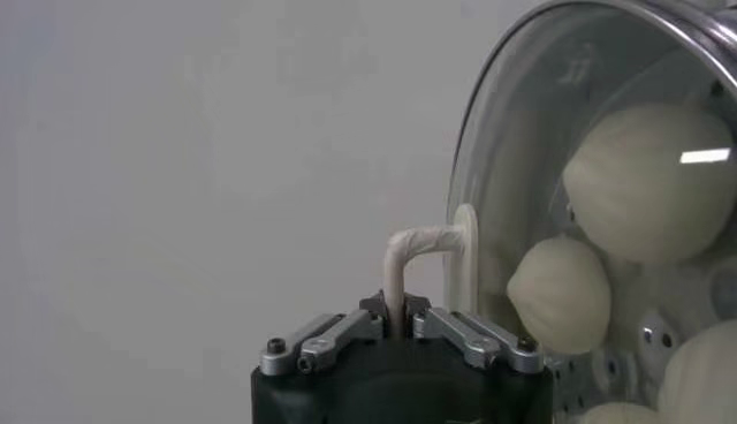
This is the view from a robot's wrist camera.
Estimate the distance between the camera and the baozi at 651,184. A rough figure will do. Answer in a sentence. The baozi at 651,184 has a depth from the camera of 201 millimeters.
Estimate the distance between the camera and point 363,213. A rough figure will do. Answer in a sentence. Point 363,213 has a depth from the camera of 491 millimeters.
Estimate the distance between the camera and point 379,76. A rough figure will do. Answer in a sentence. Point 379,76 has a depth from the camera of 466 millimeters.
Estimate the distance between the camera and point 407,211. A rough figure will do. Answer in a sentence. Point 407,211 has a depth from the camera of 494 millimeters.
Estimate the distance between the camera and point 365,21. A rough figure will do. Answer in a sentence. Point 365,21 has a depth from the camera of 455 millimeters.
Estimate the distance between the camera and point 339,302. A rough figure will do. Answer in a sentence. Point 339,302 has a depth from the camera of 499 millimeters.
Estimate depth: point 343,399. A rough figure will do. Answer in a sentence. Point 343,399 is at a depth of 130 millimeters.
